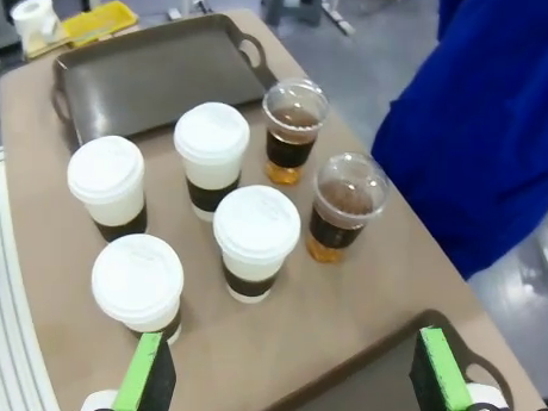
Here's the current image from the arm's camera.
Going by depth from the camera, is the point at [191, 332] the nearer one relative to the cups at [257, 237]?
no
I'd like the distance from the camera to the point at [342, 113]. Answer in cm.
208.8 cm
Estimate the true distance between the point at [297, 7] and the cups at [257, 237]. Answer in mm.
2312 mm
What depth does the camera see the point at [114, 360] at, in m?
0.498 m
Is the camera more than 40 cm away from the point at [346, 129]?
yes
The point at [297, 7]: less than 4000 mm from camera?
yes
